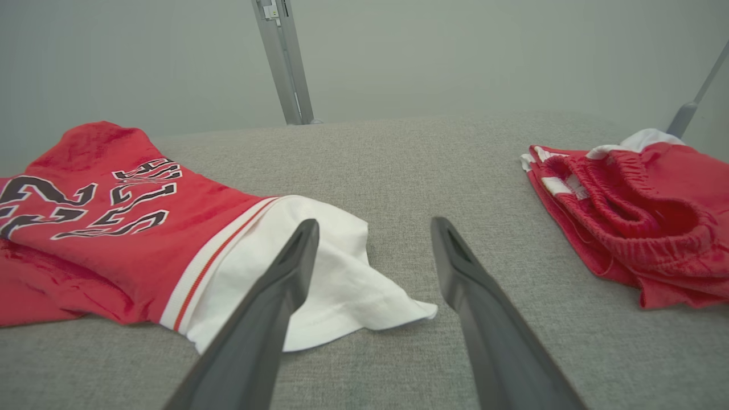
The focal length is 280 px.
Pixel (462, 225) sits 20.9 cm from the camera.
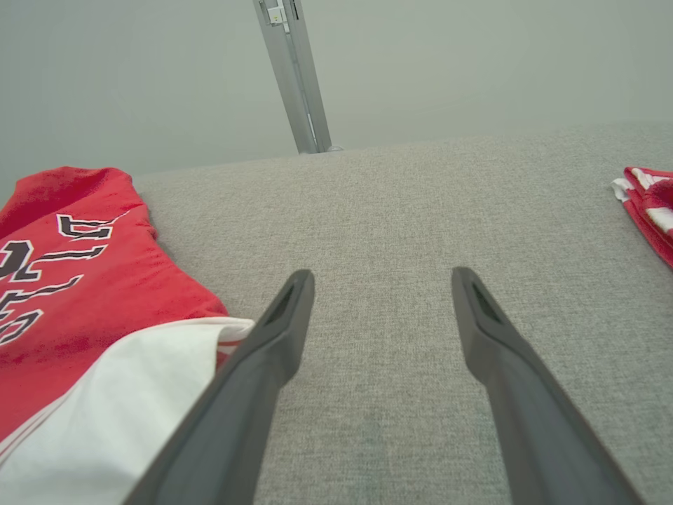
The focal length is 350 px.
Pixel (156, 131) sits 73.8 cm from the camera.
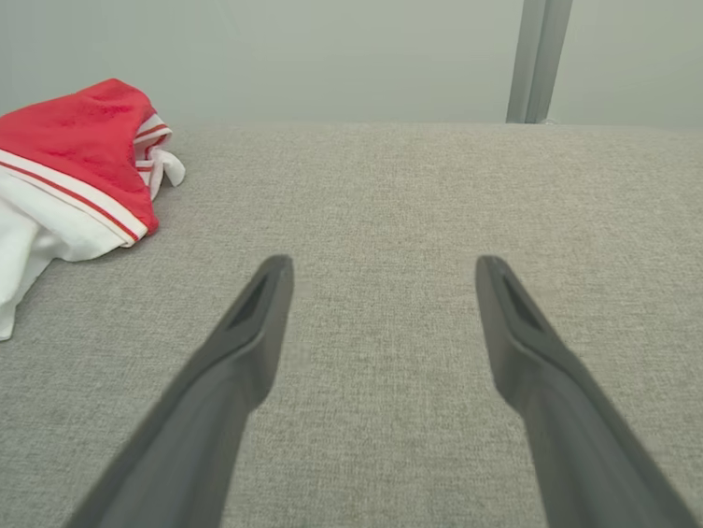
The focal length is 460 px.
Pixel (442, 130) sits 41.7 cm from the camera.
